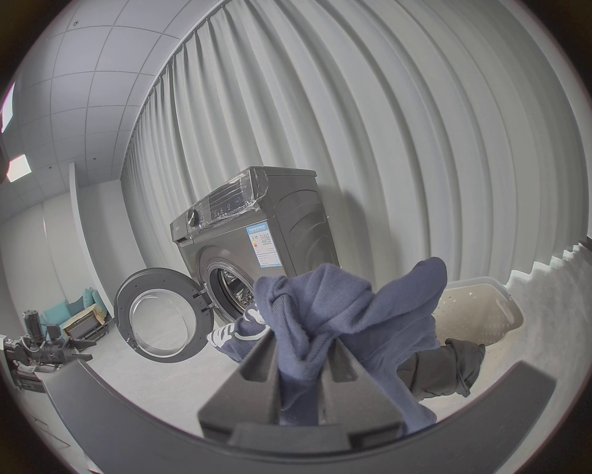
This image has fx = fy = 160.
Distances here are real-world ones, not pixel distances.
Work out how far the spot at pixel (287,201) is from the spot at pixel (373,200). 50.3 centimeters
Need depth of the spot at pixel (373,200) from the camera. 72.7 centimeters
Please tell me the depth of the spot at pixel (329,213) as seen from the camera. 80.9 centimeters
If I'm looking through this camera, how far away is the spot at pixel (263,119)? 78.5 centimeters
